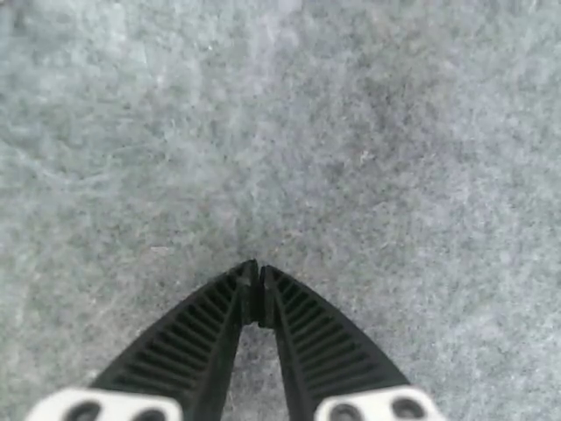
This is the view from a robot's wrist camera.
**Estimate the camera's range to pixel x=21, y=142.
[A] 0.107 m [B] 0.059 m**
A

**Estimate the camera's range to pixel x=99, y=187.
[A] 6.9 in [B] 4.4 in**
B

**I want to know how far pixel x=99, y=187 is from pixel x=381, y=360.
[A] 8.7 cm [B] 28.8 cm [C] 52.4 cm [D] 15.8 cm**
A

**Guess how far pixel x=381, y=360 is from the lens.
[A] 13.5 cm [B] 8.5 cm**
B

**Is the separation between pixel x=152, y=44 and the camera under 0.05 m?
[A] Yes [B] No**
B

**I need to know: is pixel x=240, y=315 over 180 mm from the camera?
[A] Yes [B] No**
B

